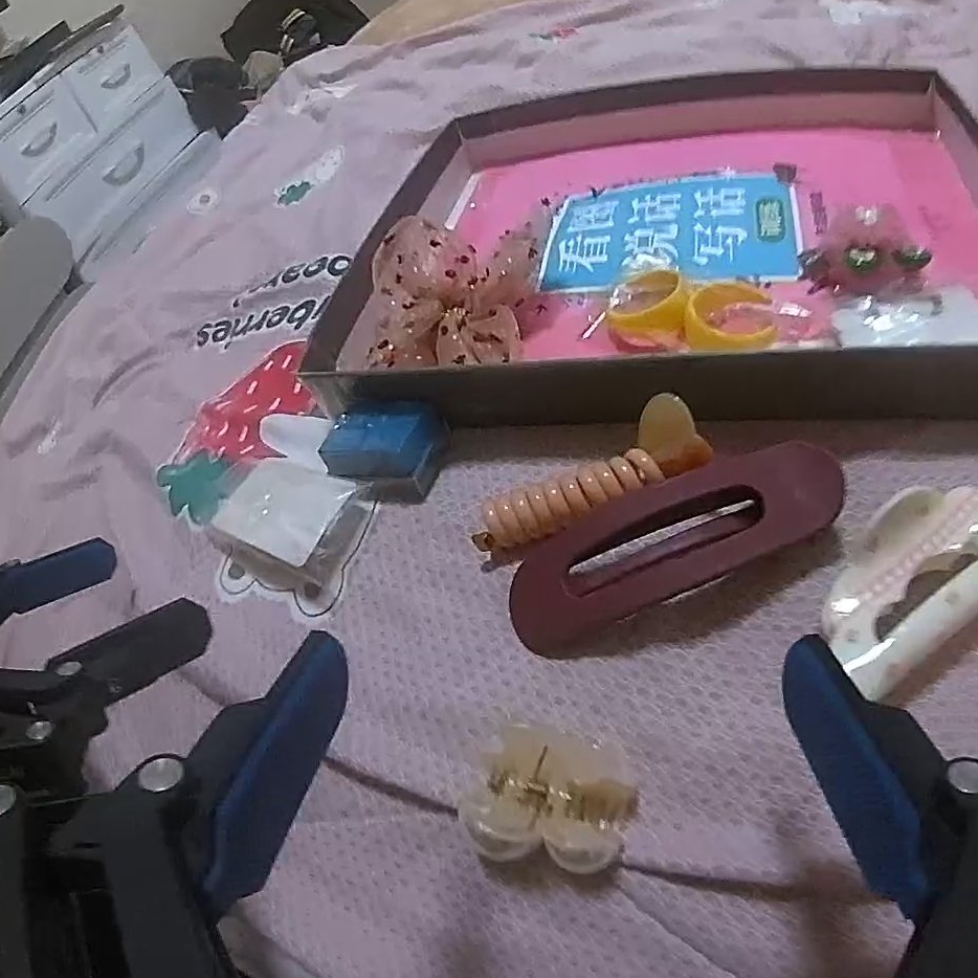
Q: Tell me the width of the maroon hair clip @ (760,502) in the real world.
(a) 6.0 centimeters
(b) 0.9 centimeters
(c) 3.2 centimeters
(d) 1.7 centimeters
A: c
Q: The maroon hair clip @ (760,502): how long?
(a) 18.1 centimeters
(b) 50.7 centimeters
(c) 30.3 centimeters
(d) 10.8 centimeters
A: d
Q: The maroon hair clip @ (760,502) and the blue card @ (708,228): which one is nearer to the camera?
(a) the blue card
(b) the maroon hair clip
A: b
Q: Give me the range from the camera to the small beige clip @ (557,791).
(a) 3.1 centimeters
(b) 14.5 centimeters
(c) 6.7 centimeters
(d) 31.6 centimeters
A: b
